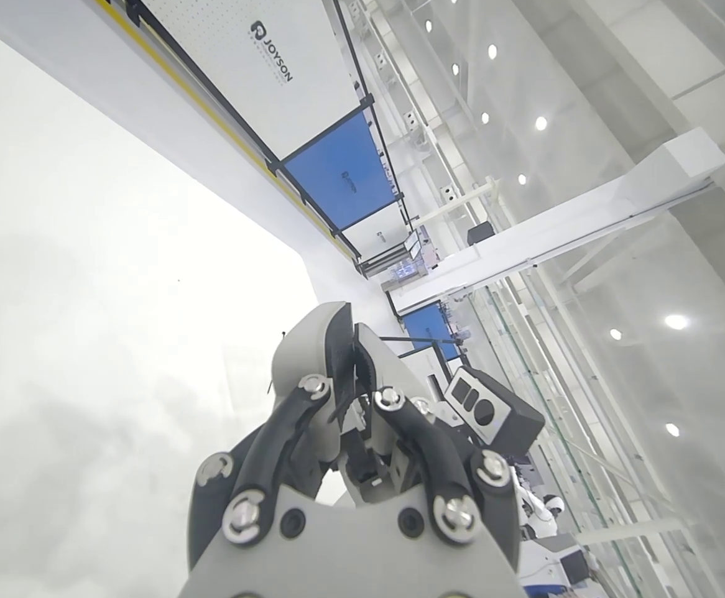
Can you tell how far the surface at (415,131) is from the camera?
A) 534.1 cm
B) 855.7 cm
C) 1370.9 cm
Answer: A)
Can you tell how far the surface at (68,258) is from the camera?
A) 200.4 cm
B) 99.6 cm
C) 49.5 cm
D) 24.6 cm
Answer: D)
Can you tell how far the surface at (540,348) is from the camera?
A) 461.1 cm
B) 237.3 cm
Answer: A)
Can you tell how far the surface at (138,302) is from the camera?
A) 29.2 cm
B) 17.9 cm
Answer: A)
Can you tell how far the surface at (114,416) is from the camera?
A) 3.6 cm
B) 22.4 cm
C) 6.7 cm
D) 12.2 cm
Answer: B)
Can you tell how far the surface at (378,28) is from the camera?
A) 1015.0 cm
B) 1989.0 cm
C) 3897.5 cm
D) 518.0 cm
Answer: D)
